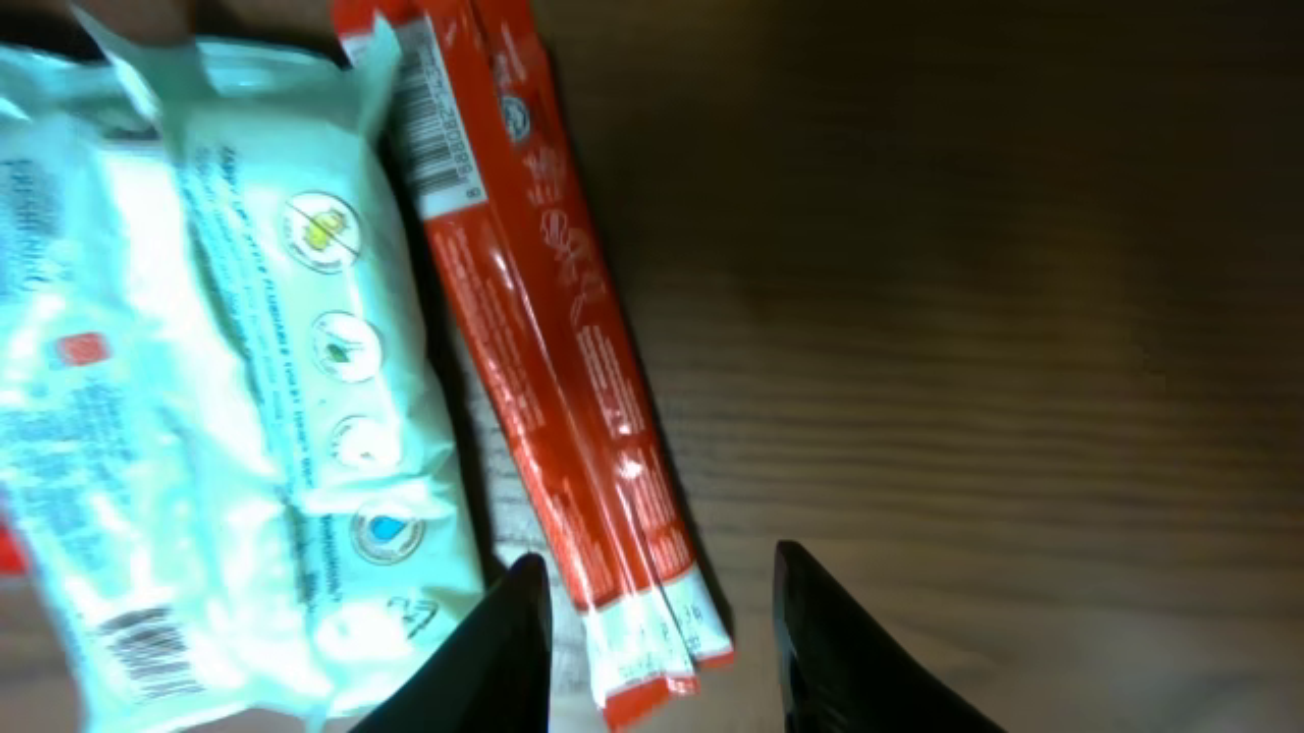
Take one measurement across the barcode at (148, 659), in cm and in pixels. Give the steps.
Physical span ≈ 1.1 cm
Opposite edges: (128, 670), (184, 641)
Apparent span = √((184 - 128)² + (670 - 641)²) = 63 px
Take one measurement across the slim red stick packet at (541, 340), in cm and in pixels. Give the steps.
Physical span ≈ 2.8 cm
Opposite edges: (478, 365), (619, 311)
Apparent span = √((619 - 478)² + (365 - 311)²) = 151 px
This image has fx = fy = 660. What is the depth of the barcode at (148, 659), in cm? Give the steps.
Depth = focal length · physical span / apparent span = 660 · 1.1 / 63 = 11.5 cm
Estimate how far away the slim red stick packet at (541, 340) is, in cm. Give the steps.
Depth = focal length · physical span / apparent span = 660 · 2.8 / 151 = 12.2 cm
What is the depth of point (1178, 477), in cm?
15.6
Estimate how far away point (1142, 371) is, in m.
0.148
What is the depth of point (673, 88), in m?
0.125
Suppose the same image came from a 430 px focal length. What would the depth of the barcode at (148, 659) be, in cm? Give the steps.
Depth = focal length · physical span / apparent span = 430 · 1.1 / 63 = 7.5 cm
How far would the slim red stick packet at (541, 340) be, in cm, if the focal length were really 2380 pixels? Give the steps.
Depth = focal length · physical span / apparent span = 2380 · 2.8 / 151 = 44.1 cm
